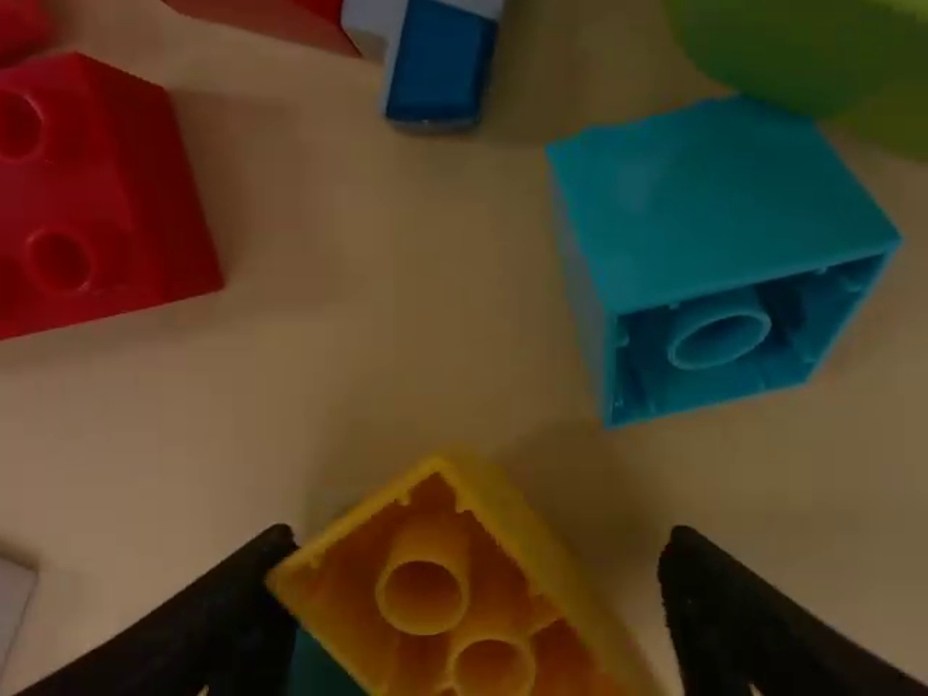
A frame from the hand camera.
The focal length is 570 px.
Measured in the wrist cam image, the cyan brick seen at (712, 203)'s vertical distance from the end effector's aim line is 59 millimetres up.
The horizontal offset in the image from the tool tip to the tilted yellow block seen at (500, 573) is 3 millimetres to the right.
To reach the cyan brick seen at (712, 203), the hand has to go right.
